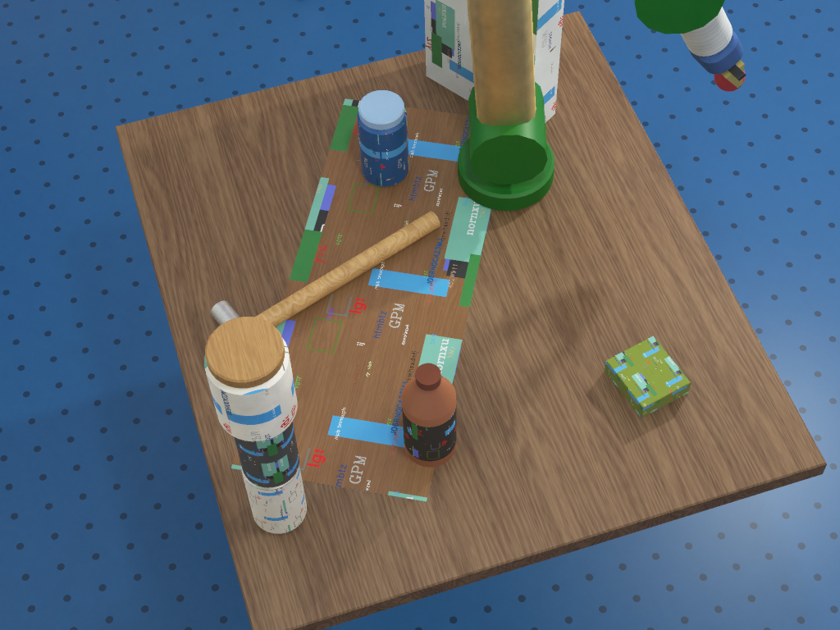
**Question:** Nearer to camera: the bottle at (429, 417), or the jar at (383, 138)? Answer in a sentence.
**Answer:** In this photo, of the bottle at (429, 417) and the jar at (383, 138), the one closer to the camera is the bottle.

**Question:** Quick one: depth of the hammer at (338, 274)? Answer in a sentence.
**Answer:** The camera sees the hammer at (338, 274) at a depth of 195 centimetres.

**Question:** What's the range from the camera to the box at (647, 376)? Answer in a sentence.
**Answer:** From the viewpoint of this photo, the box at (647, 376) is 185 centimetres away.

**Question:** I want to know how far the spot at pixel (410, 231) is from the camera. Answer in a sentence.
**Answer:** From where the picture was taken, the spot at pixel (410, 231) is about 199 centimetres away.

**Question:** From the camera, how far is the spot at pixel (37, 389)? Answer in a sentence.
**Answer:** The depth at the spot at pixel (37, 389) is 264 centimetres.

